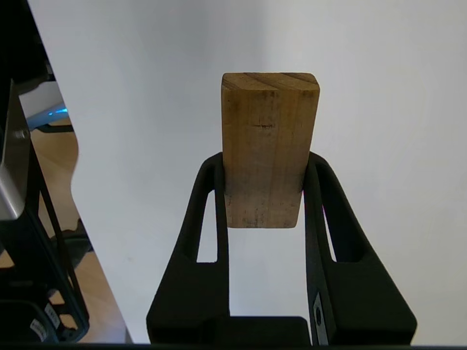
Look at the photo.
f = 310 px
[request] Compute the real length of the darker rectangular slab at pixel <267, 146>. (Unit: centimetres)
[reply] 5.7 centimetres
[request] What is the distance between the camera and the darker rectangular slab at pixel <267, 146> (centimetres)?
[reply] 10.2 centimetres
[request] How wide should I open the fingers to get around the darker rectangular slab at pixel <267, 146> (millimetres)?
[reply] 28 millimetres
